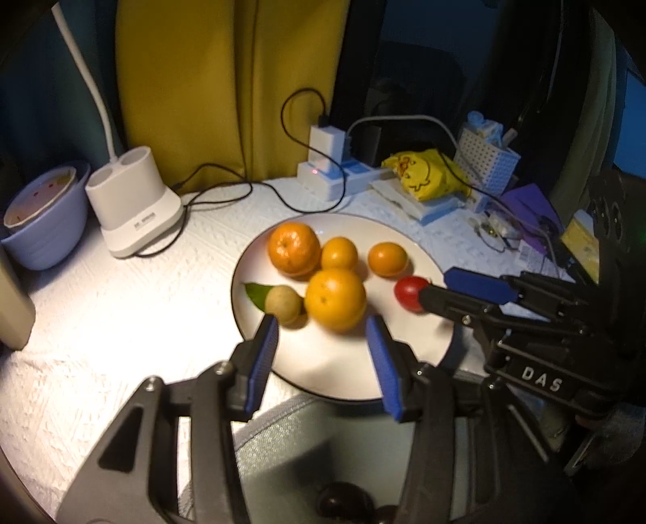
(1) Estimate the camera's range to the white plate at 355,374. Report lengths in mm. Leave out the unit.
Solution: 157
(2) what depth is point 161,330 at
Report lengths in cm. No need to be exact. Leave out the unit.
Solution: 16
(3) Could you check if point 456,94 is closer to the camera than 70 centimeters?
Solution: Yes
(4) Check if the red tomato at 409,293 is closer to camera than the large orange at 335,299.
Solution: No
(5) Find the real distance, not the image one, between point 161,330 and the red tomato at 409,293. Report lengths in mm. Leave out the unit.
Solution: 201
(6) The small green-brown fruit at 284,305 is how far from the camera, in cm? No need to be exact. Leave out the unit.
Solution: 17
